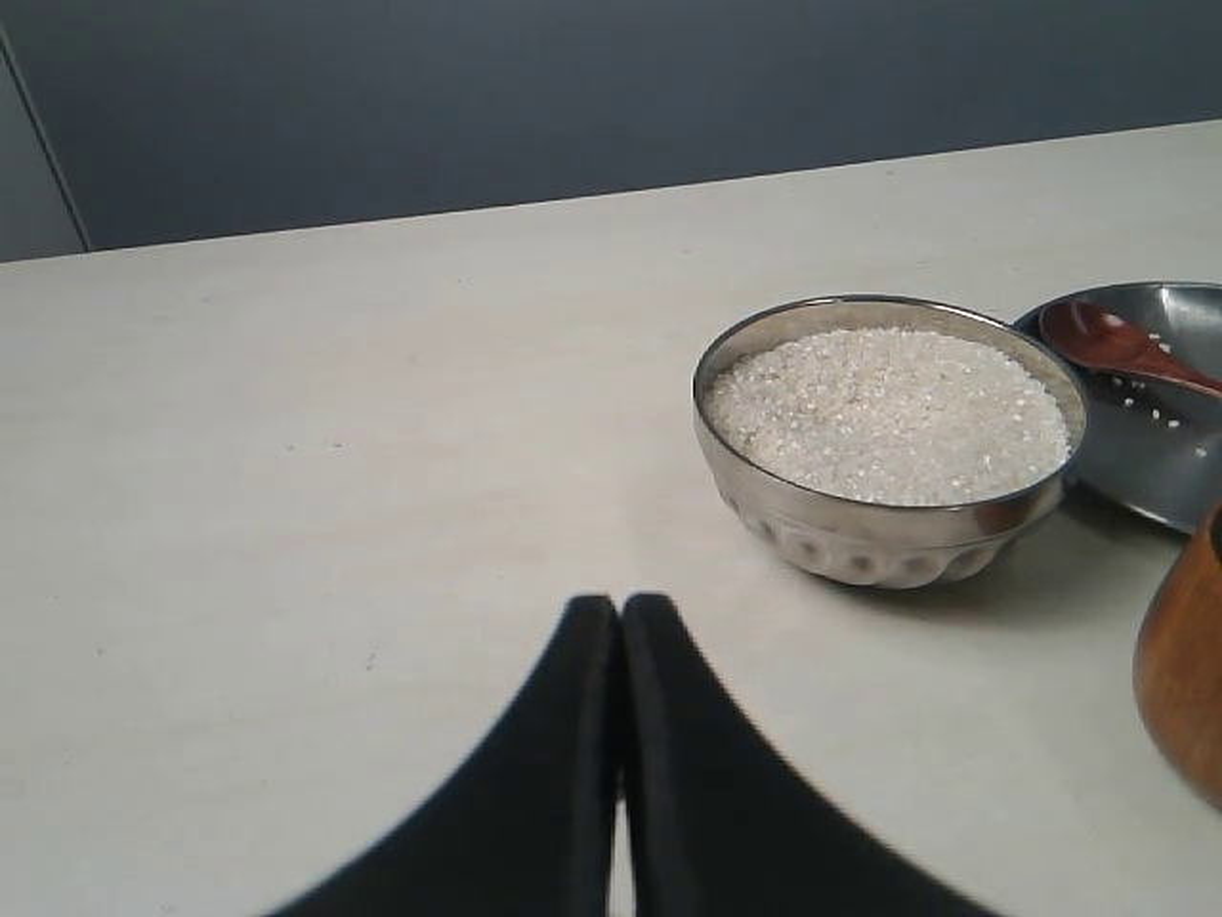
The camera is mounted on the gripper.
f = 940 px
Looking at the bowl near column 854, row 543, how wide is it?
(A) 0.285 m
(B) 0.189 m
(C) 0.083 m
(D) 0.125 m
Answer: D
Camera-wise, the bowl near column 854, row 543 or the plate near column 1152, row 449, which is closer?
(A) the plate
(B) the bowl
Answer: B
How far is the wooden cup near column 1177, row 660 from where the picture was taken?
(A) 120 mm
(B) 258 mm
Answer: B
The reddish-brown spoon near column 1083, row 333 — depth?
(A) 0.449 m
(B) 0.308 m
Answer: A
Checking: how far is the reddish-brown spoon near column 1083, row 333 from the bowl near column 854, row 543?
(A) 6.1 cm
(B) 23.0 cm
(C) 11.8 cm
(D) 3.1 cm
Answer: B
